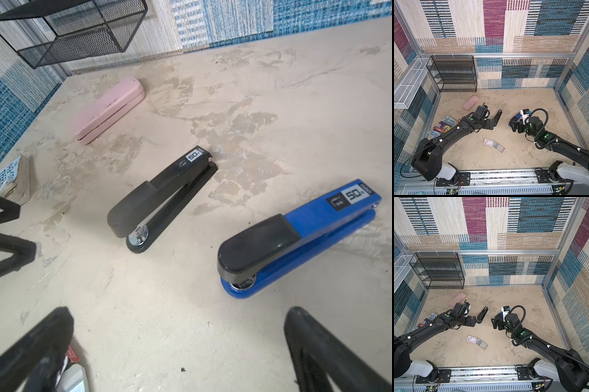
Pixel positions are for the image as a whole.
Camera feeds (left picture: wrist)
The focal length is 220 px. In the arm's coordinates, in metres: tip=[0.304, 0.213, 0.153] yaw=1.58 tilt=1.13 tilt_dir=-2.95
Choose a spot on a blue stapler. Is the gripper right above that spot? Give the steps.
Blue stapler: pixel (297, 233)
Going straight down, the gripper lands at: (232, 346)
Gap right in the image ≈ 0.070 m
Gap up in the image ≈ 0.064 m
Image right, in the arm's axes = (cos(yaw), sin(yaw)) = (cos(1.58), sin(1.58)) = (-0.009, 1.000)
Image up, in the arm's axes = (-sin(yaw), cos(yaw)) = (-1.000, -0.009)
Move = gap right × image right + gap up × image up = 0.070 × (-0.009, 1.000) + 0.064 × (-1.000, -0.009) = (-0.065, 0.069) m
Target = tip + move = (0.304, 0.213) + (-0.065, 0.069) = (0.239, 0.282) m
Distance to move = √((-0.065)² + 0.069²) = 0.095 m
Lined up (within 0.02 m)? 0.095 ≥ 0.02, so no
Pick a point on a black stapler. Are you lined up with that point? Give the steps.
Black stapler: pixel (163, 196)
Going straight down, the gripper lands at: (232, 346)
Gap right in the image ≈ -0.052 m
Gap up in the image ≈ 0.136 m
Image right, in the arm's axes = (cos(yaw), sin(yaw)) = (cos(1.58), sin(1.58)) = (-0.009, 1.000)
Image up, in the arm's axes = (-sin(yaw), cos(yaw)) = (-1.000, -0.009)
Move = gap right × image right + gap up × image up = -0.052 × (-0.009, 1.000) + 0.136 × (-1.000, -0.009) = (-0.136, -0.053) m
Target = tip + move = (0.304, 0.213) + (-0.136, -0.053) = (0.168, 0.160) m
Distance to move = √((-0.136)² + (-0.053)²) = 0.146 m
Lined up (within 0.02 m)? 0.146 ≥ 0.02, so no
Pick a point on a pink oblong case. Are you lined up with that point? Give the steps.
Pink oblong case: pixel (109, 110)
Going straight down, the gripper lands at: (232, 346)
Gap right in the image ≈ -0.178 m
Gap up in the image ≈ 0.367 m
Image right, in the arm's axes = (cos(yaw), sin(yaw)) = (cos(1.58), sin(1.58)) = (-0.009, 1.000)
Image up, in the arm's axes = (-sin(yaw), cos(yaw)) = (-1.000, -0.009)
Move = gap right × image right + gap up × image up = -0.178 × (-0.009, 1.000) + 0.367 × (-1.000, -0.009) = (-0.365, -0.181) m
Target = tip + move = (0.304, 0.213) + (-0.365, -0.181) = (-0.061, 0.032) m
Distance to move = √((-0.365)² + (-0.181)²) = 0.407 m
Lined up (within 0.02 m)? 0.407 ≥ 0.02, so no
